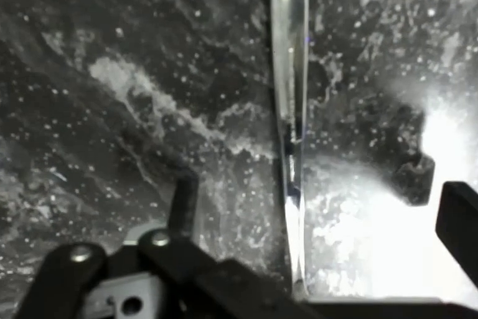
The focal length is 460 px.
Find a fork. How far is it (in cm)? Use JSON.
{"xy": [292, 109], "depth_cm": 15.0}
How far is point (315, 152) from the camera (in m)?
0.159
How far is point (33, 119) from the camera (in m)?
0.146
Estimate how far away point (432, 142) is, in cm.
16.2
